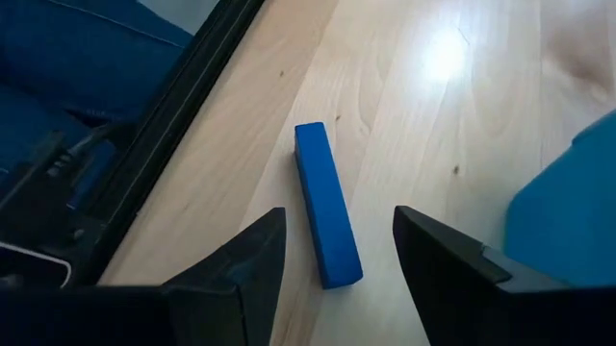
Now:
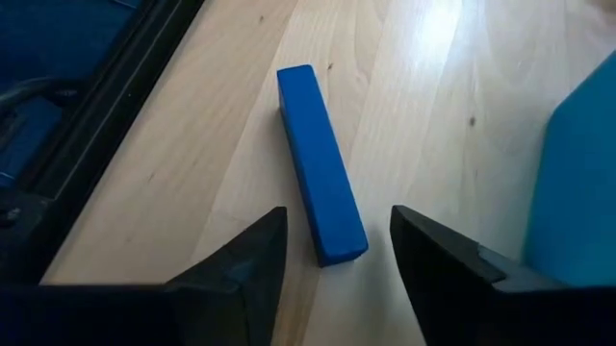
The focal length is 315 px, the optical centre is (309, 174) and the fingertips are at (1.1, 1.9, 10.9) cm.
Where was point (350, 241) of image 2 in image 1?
[348, 269]
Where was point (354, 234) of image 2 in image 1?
[352, 262]
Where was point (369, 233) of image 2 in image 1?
[363, 263]
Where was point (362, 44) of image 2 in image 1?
[365, 99]
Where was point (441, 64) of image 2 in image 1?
[432, 120]
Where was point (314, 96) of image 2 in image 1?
[324, 148]
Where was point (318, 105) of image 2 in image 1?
[327, 155]
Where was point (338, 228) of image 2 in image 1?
[339, 255]
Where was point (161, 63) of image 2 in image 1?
[195, 107]
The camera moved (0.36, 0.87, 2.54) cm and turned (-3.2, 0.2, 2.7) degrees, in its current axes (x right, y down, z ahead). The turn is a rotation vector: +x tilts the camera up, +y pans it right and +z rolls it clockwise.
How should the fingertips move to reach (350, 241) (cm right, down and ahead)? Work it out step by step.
Match in image 1: (348, 269)
Lens distortion: small
Without the rotation = (348, 269) rotated by (3.2, -0.2, -2.7) degrees = (350, 248)
Disparity in y = 248 - 241 = 7 px, too small to triangulate
Depth ≈ 9.4 cm
Right of the camera = (x - centre x) * depth / focal length = (350 - 309) * 9.4 / 315 = 1.2 cm
Down from the camera = (y - centre y) * depth / focal length = (241 - 174) * 9.4 / 315 = 2.0 cm
From the fingertips = (right, down, depth) - fingertips = (1.2, 2.0, 9.4) - (1.1, 1.9, 10.9) = (0.1, 0.1, -1.5) cm
Between the fingers? yes
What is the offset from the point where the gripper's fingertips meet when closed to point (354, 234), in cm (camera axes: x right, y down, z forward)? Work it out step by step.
Match in image 1: (352, 262)
Lens distortion: small
Without the rotation = (352, 262) rotated by (3.2, -0.2, -2.7) degrees = (354, 241)
Disparity in y = 241 - 234 = 7 px, too small to triangulate
Depth ≈ 9.5 cm
Right of the camera = (x - centre x) * depth / focal length = (354 - 309) * 9.5 / 315 = 1.4 cm
Down from the camera = (y - centre y) * depth / focal length = (234 - 174) * 9.5 / 315 = 1.8 cm
From the fingertips = (right, down, depth) - fingertips = (1.4, 1.8, 9.5) - (1.1, 1.9, 10.9) = (0.3, -0.1, -1.4) cm
Between the fingers? yes
